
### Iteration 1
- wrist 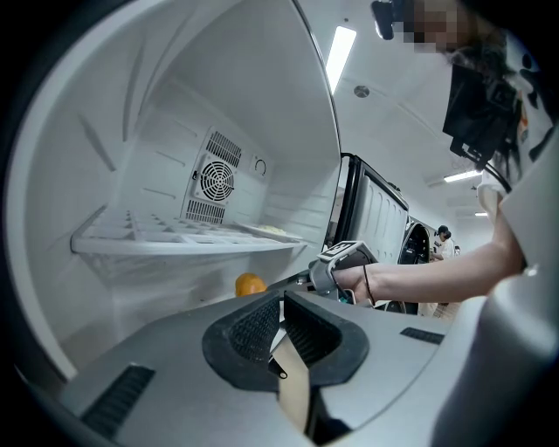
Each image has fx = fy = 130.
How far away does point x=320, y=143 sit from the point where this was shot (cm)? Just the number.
24.9

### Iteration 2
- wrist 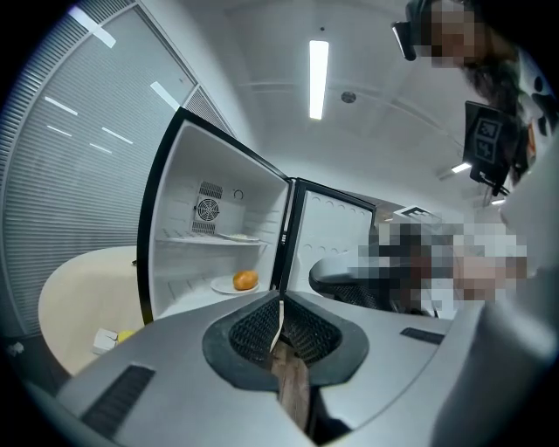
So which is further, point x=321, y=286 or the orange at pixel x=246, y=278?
orange at pixel x=246, y=278
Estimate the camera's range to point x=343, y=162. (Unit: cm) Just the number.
254.5
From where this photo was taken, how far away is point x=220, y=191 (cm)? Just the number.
46.1
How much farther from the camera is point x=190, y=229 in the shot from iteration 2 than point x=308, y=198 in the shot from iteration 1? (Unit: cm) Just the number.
6.5
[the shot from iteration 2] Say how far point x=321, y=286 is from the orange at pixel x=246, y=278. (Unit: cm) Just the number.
31.5
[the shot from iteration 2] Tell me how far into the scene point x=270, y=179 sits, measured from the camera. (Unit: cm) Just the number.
42.4
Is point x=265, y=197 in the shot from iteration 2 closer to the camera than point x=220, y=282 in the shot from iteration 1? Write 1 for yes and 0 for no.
0
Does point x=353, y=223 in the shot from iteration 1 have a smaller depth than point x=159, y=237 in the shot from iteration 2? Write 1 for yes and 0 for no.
0
